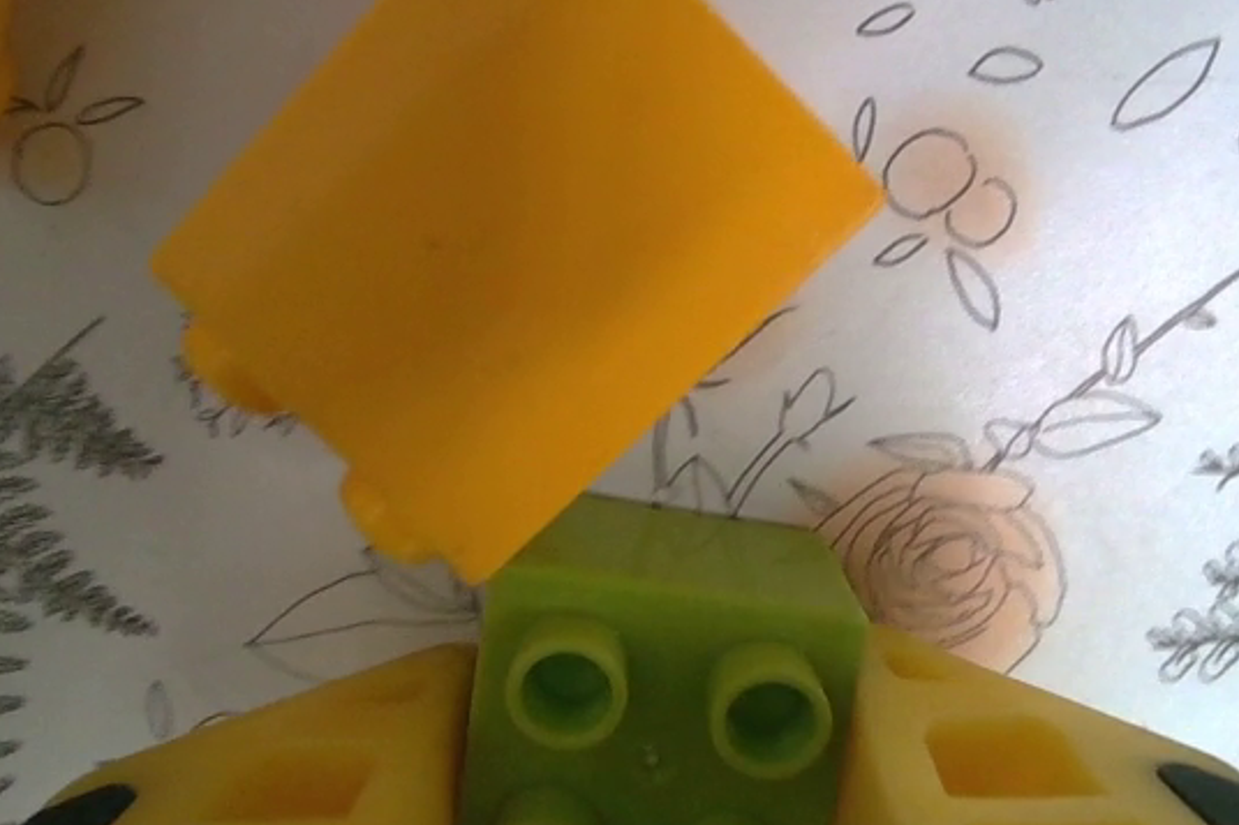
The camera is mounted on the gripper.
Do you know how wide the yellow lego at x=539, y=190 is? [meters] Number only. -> 0.038
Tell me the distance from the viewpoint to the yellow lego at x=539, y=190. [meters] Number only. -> 0.057
